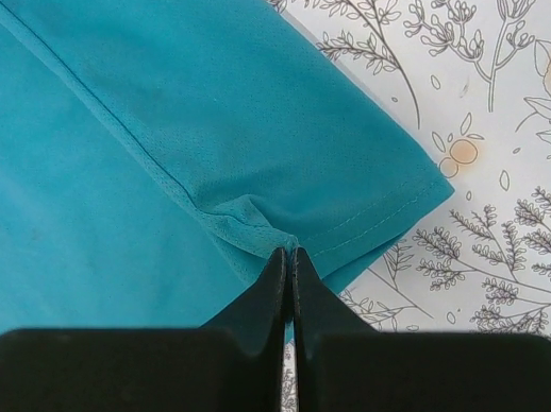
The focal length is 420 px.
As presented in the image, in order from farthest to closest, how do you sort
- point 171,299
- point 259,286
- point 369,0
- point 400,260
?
point 171,299 → point 400,260 → point 369,0 → point 259,286

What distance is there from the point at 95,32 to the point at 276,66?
3.53 inches

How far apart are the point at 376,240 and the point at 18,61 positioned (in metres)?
0.205

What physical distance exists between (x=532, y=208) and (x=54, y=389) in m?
0.215

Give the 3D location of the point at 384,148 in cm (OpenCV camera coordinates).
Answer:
(5.2, -2.7, 19.6)

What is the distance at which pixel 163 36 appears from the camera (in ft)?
0.650

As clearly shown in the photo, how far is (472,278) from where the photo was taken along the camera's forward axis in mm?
208

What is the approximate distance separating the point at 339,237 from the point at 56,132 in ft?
0.524

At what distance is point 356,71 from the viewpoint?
193 mm

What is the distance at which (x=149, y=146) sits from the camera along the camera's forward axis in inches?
8.21

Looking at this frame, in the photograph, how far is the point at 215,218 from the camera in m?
0.202

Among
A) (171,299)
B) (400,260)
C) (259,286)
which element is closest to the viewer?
(259,286)

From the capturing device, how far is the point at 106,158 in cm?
22.6

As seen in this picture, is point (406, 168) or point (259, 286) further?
point (406, 168)

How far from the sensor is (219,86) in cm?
20.1

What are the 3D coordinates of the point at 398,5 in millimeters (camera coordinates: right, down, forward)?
(55, -90, 183)

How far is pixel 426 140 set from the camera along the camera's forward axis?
19.6cm

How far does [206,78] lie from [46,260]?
5.70 inches

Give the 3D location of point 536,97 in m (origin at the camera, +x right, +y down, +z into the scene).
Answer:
(0.118, -0.049, 0.182)

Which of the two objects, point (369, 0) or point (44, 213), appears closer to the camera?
point (369, 0)

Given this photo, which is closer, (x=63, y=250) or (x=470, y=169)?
(x=470, y=169)

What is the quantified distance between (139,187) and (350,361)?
0.211m

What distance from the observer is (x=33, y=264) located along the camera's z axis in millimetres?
249
